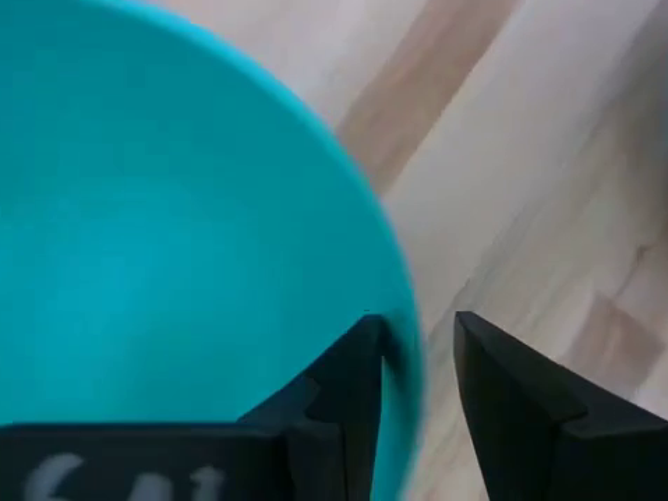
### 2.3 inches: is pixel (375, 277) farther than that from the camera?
Yep

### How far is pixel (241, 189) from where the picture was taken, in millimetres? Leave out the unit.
134

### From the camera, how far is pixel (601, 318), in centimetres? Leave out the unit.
17.2

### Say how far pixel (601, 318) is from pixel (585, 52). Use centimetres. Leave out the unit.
10.5

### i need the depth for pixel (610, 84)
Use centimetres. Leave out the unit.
16.7

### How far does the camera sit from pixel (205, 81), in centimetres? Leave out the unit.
11.7

